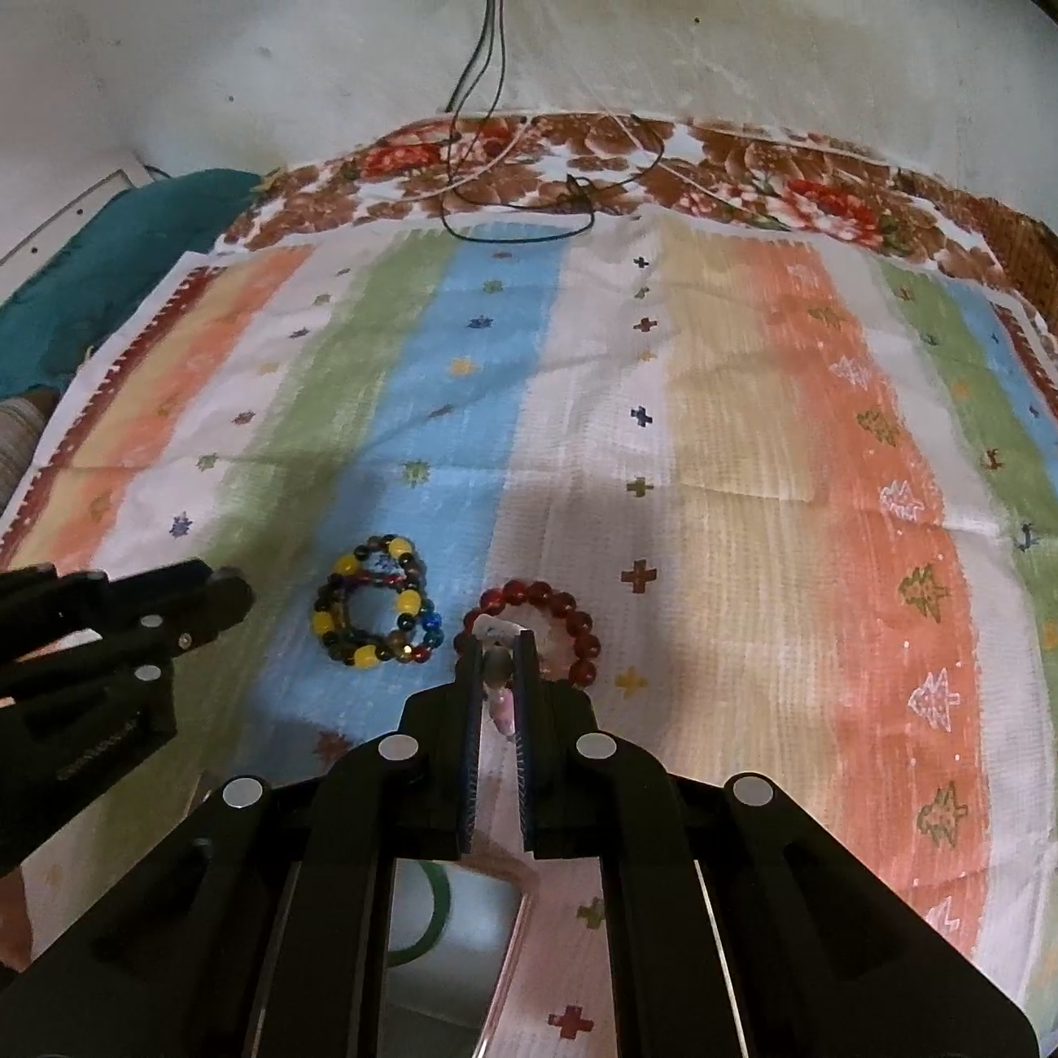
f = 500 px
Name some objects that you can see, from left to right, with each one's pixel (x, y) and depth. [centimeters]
- black and yellow bracelet: [391, 561], 28.7 cm
- green bangle: [436, 875], 18.8 cm
- red bead bracelet: [562, 606], 25.0 cm

